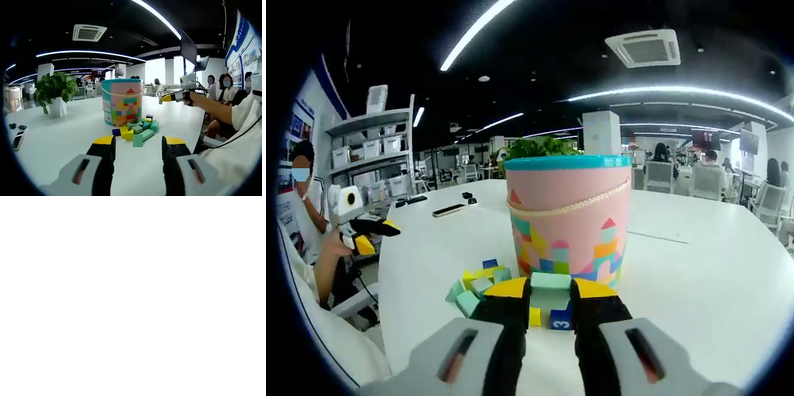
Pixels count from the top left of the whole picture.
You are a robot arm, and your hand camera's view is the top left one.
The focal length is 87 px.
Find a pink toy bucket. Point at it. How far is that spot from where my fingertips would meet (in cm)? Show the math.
Where the fingertips would meet: pixel (134, 132), depth ~ 12.4 cm
Pink toy bucket: pixel (122, 102), depth ~ 33.7 cm
Forward = object depth - fingertip depth = 33.7 - 12.4 = 21.3 cm
Right of the fingertips ~ -5.3 cm
Down from the fingertips ~ -3.8 cm
Distance = sqrt(forward**2 + right**2 + down**2) = sqrt(21.3**2 + (-5.3)**2 + (-3.8)**2) = 22.3 cm
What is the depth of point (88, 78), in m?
5.566
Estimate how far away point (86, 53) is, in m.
3.712
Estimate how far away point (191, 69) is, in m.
3.726
